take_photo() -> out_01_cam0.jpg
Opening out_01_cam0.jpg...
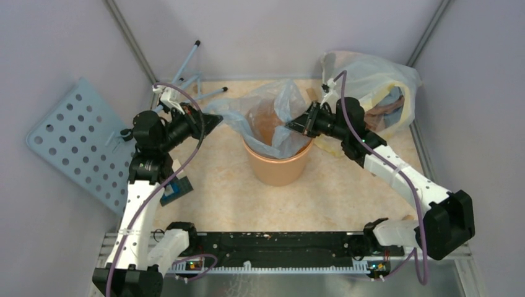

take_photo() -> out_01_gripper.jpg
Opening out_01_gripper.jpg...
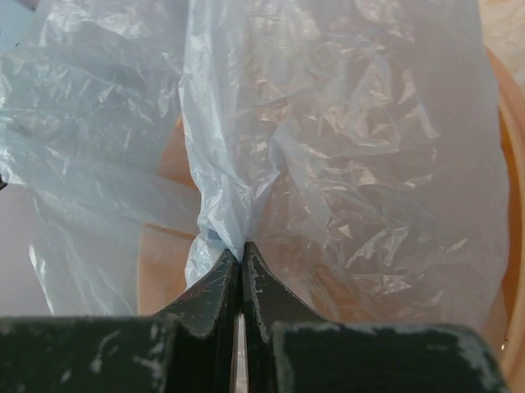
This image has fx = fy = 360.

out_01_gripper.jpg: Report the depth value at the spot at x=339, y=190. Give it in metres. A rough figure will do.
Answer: 0.17 m.
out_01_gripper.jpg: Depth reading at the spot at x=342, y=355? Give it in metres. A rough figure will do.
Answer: 0.03 m.
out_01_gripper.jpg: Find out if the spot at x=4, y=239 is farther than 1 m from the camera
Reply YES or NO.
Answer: NO.
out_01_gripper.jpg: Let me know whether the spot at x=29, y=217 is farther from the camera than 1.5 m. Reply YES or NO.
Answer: NO.
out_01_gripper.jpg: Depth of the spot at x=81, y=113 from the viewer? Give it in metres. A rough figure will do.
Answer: 0.25 m.
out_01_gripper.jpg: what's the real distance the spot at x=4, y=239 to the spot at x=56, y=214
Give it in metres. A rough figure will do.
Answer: 0.58 m.
